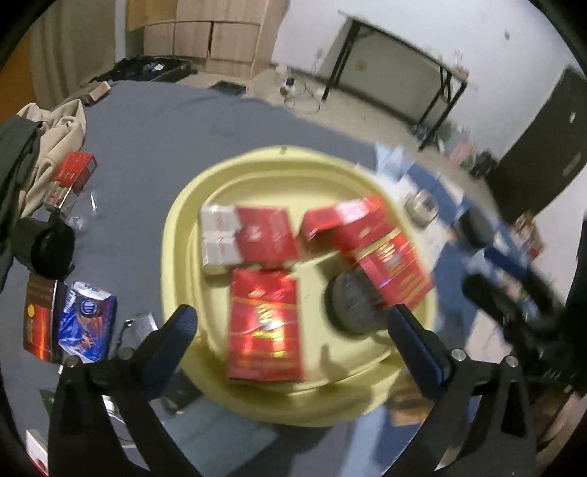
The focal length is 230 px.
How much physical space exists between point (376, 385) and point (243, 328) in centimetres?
11.9

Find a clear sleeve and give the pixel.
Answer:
[81,212]

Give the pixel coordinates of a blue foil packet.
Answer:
[88,319]

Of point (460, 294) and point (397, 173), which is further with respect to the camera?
point (397, 173)

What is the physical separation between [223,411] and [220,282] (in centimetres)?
11.6

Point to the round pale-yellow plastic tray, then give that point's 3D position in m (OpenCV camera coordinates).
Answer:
(183, 228), at (-0.093, -0.010, 0.182)

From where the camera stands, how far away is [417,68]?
122.2cm

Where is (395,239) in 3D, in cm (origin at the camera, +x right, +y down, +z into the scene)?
(9.1, 0.0, 18.1)

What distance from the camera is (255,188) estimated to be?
0.781 ft

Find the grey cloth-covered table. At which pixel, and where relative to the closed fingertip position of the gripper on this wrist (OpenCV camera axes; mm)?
[154, 132], offset (-195, -188, 125)

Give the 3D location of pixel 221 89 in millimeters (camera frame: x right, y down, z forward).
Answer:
(-423, -918, 1123)

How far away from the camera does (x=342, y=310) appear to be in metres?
0.177

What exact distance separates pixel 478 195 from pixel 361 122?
125.0 centimetres

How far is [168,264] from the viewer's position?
155mm

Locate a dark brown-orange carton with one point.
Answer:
(39, 319)

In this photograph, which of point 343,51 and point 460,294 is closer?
point 460,294

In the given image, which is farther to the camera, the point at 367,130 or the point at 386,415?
the point at 367,130

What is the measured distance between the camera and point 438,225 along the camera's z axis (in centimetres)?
29.7

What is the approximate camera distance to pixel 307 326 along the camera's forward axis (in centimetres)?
19.8

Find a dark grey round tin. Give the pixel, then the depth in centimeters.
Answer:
[352, 305], 16.8 centimeters

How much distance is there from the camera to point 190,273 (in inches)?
6.83

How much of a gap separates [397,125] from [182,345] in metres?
2.024

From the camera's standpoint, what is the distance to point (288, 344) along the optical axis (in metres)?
0.146
